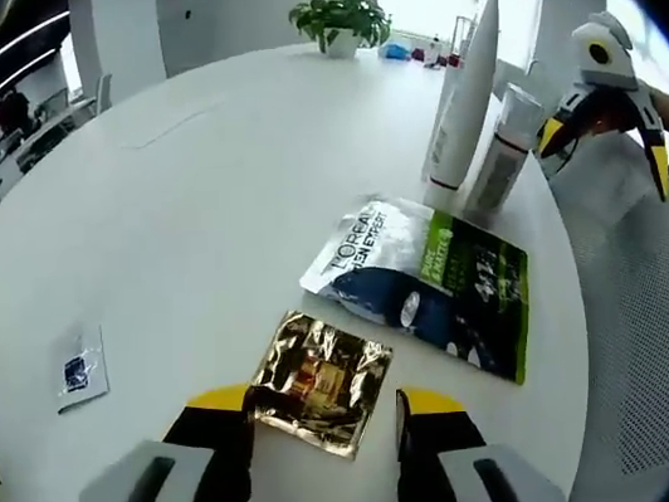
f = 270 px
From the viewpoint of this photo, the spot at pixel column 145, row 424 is 0.094 metres away.
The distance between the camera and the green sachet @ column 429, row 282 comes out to 0.164 metres.
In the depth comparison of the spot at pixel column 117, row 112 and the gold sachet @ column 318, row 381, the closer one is the gold sachet @ column 318, row 381.
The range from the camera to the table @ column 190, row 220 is 0.195 metres.
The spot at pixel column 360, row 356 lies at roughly 0.134 metres from the camera.
